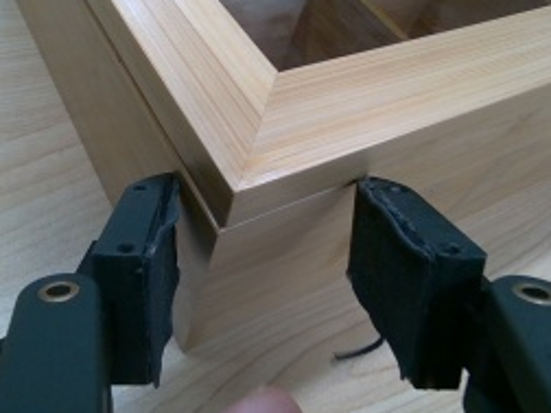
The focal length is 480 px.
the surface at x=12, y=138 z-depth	17.5 cm
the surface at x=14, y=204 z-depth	15.9 cm
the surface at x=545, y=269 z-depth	20.6 cm
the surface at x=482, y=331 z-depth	7.2 cm
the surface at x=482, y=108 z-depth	10.5 cm
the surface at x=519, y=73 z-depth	11.4 cm
